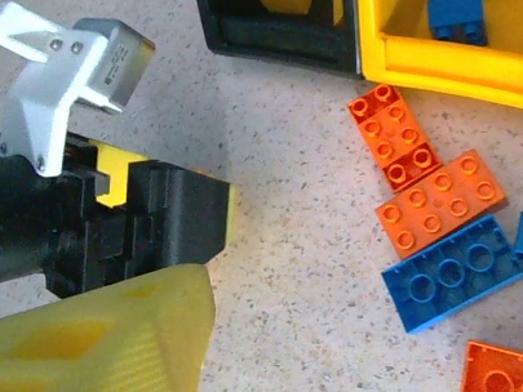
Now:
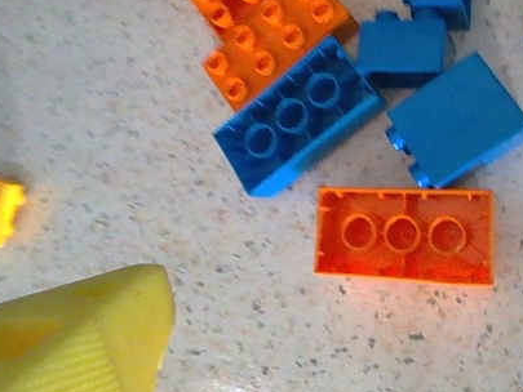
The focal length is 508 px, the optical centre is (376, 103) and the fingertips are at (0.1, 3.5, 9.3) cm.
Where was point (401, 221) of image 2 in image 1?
out of view
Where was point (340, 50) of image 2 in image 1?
[496, 226]
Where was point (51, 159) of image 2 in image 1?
[224, 253]
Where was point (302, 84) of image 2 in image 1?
[461, 248]
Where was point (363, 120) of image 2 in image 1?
[505, 286]
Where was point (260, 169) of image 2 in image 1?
[417, 312]
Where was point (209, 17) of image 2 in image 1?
[388, 173]
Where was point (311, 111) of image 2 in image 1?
[467, 272]
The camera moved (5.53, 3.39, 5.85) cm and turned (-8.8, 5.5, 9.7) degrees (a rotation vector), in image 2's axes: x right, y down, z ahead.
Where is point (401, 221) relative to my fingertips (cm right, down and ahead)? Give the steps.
In image 1: out of view, so can't triangulate
Estimated depth ≈ 18.4 cm
Right of the camera = (x − centre x) × depth / focal length = (401 − 376) × 18.4 / 508 = 0.9 cm
Down from the camera = (y − centre y) × depth / focal length = (221 − 103) × 18.4 / 508 = 4.3 cm
From the fingertips = (right, down, depth) − fingertips = (0.9, 4.3, 18.4) − (0.1, 3.5, 9.3) = (0.8, 0.8, 9.1) cm
Between the fingers? no
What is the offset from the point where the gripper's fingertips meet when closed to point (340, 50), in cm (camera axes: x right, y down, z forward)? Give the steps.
In image 1: (496, 226)
Lens distortion: small
Without the rotation = (496, 226) rotated by (8.8, -5.5, -9.7) degrees = (455, 128)
Parallax in x = 455 − 340 = 115 px
Pixels from centre = 455 − 376 = 79 px
Depth = (focal length × move right − pixels from centre × move ahead) / parallax = (508 × 5.53 − 79 × 5.85) / 115 = (2809.24 − 462.15) / 115 = 2347.09 / 115 = 20.4 cm
Right of the camera = (x − centre x) × depth / focal length = (340 − 376) × 20.4 / 508 = -1.4 cm
Down from the camera = (y − centre y) × depth / focal length = (50 − 103) × 20.4 / 508 = -2.1 cm
From the fingertips = (right, down, depth) − fingertips = (-1.4, -2.1, 20.4) − (0.1, 3.5, 9.3) = (-1.5, -5.6, 11.1) cm
Between the fingers? no
